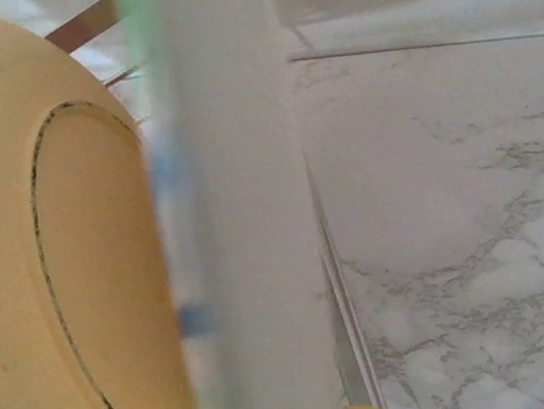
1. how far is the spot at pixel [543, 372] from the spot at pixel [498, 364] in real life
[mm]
18
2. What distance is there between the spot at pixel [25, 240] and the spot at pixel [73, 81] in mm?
70
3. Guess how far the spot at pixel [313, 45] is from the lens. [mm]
316
